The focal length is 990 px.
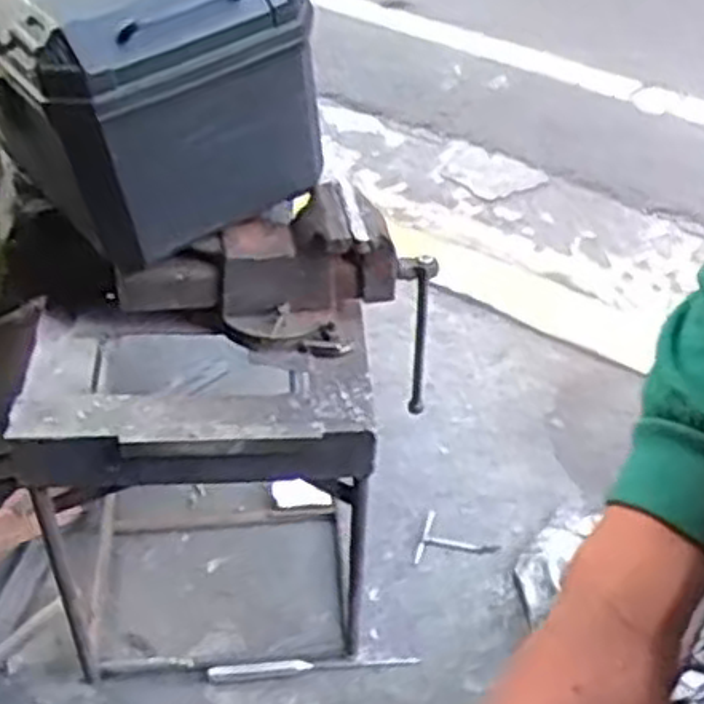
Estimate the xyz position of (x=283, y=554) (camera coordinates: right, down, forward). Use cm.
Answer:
(-10.7, 32.6, 158.5)

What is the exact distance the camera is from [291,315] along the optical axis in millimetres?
1242

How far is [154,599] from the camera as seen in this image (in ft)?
5.005

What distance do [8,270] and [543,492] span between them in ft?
3.024

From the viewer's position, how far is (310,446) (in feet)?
3.733

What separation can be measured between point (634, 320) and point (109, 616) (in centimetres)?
130.1

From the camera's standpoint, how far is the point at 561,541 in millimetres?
1583

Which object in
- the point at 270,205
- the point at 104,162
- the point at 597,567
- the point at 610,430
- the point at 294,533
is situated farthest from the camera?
the point at 610,430

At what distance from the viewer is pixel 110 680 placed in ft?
4.567

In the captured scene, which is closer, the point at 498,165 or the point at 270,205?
the point at 270,205

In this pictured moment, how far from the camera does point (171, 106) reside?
3.407ft

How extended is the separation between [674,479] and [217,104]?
81.4 cm

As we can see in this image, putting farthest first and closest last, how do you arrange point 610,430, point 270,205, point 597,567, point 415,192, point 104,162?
point 415,192
point 610,430
point 270,205
point 104,162
point 597,567

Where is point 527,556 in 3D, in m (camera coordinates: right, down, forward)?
(0.287, 0.333, 1.570)

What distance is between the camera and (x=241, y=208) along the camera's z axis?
1189mm

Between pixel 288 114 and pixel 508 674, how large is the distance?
0.884 meters

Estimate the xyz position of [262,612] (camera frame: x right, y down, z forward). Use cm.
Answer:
(-13.3, 39.6, 149.8)

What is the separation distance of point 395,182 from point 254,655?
1.450 meters

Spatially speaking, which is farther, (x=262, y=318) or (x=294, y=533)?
(x=294, y=533)

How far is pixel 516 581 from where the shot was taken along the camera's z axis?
1.536m

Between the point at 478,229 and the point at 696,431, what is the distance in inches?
82.71

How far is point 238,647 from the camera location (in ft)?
4.740

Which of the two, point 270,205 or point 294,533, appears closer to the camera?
point 270,205
